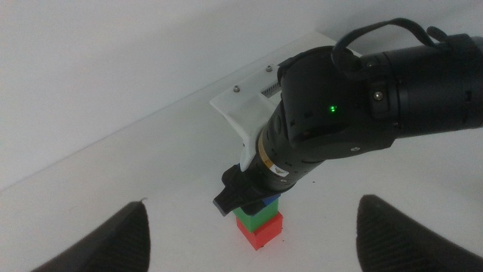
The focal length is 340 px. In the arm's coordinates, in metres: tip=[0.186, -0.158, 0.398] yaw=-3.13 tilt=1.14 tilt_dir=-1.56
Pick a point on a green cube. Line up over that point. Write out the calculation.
Green cube: at (252, 222)
Where the gripper would land: below the image
Error right in the image ≈ 0.000 m
Error up in the image ≈ 0.170 m
Image right, in the arm's axes = (cos(yaw), sin(yaw)) = (cos(-3.13), sin(-3.13)) = (-1.000, -0.012)
Image up, in the arm's axes = (-sin(yaw), cos(yaw)) = (0.012, -1.000)
Move = error right × image right + error up × image up = 0.000 × (-1.000, -0.012) + 0.170 × (0.012, -1.000) = (0.002, -0.170) m
Goal = tip + move = (0.186, -0.158) + (0.002, -0.170) = (0.188, -0.328) m
Length of the move = √(0.002² + (-0.170)²) = 0.170 m
Lined up before moving (within 0.02 m)? 0.170 ≥ 0.02, so no
